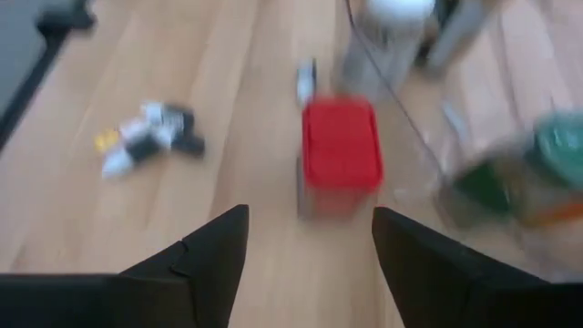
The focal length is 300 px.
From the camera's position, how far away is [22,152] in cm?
26.2

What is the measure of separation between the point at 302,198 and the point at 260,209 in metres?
0.036

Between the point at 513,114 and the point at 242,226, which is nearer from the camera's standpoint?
the point at 242,226

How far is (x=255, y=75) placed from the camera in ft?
0.999

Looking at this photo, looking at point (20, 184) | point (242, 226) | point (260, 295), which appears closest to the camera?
point (242, 226)

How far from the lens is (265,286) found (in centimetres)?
22.0

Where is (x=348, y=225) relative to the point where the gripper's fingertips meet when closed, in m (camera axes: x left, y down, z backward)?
(-0.038, 0.030, -0.131)

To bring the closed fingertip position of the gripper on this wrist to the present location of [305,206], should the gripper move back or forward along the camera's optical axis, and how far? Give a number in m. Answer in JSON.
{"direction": "forward", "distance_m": 0.109}

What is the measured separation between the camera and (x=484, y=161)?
19.1 cm

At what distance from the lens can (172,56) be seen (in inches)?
12.33

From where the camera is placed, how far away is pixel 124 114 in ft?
0.921

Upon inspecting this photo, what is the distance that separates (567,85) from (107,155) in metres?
0.458

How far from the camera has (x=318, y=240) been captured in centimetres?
23.5

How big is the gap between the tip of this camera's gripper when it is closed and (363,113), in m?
0.103

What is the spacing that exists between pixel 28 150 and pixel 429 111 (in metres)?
0.375

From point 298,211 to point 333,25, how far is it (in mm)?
223

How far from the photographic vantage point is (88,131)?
0.272 meters

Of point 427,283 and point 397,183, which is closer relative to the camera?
point 427,283

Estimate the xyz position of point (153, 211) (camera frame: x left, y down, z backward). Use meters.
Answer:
(0.111, 0.037, -0.242)

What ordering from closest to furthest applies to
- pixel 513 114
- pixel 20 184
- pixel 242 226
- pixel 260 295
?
pixel 242 226 < pixel 260 295 < pixel 20 184 < pixel 513 114

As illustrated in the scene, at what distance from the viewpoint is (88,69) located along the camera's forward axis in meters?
0.303

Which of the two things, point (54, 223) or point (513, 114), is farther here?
point (513, 114)

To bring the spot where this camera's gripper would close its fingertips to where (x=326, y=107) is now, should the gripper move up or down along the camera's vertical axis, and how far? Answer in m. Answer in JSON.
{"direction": "up", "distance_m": 0.056}

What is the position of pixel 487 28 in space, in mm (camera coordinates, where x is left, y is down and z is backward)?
(-232, -161, -342)

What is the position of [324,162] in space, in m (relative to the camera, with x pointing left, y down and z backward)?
(-0.021, -0.002, -0.175)

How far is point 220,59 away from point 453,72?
247mm

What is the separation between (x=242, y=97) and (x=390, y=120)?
5.73 inches
